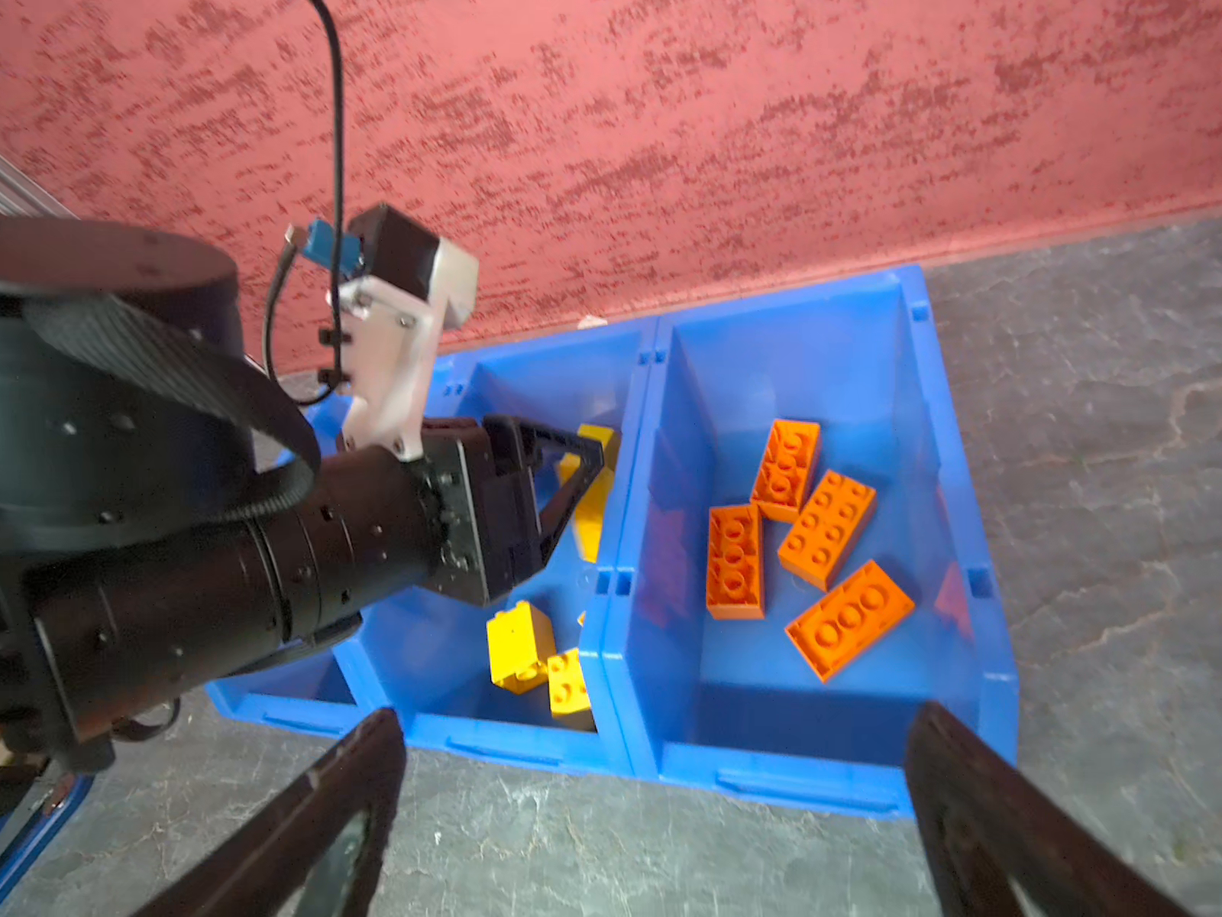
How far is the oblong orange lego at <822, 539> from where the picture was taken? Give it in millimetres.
309 millimetres
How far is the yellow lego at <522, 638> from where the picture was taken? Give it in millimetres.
329 millimetres
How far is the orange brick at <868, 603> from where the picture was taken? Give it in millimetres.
290 millimetres
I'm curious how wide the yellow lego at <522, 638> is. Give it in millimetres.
41 millimetres
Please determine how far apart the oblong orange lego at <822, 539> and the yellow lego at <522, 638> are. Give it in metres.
0.196 metres
